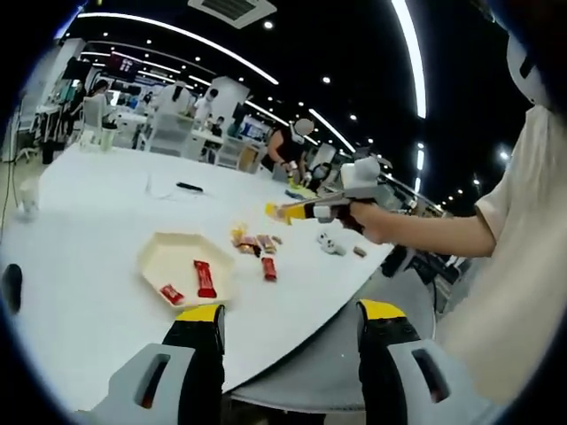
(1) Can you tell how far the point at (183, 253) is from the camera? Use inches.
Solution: Approx. 14.6 inches
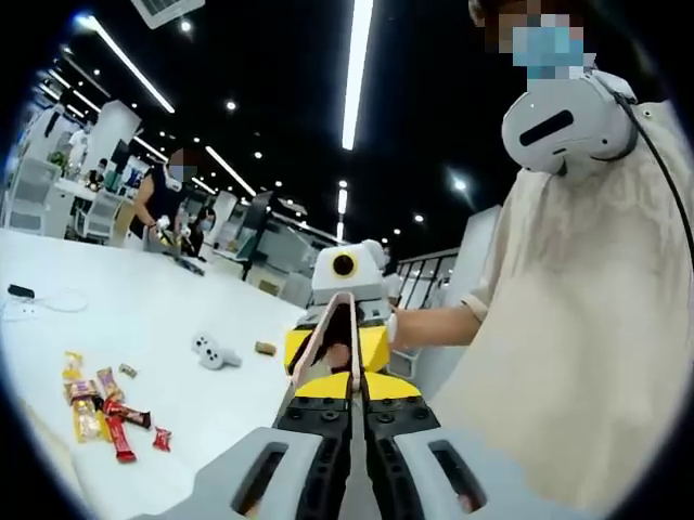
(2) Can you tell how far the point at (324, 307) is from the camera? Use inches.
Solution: Approx. 9.8 inches
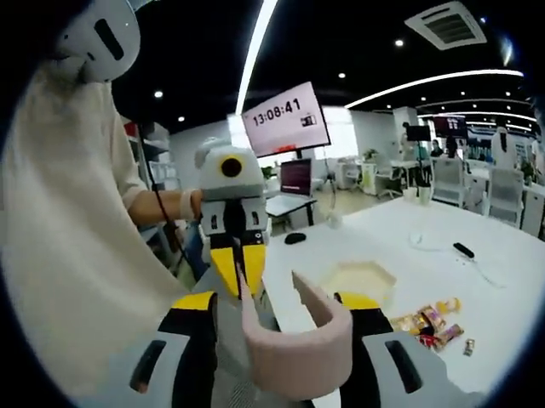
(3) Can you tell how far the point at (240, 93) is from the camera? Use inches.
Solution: Approx. 107.7 inches
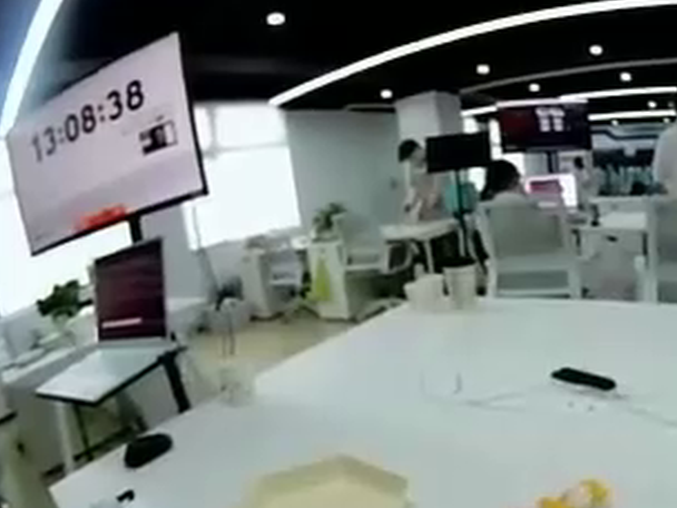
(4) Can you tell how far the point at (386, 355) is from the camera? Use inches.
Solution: Approx. 39.5 inches
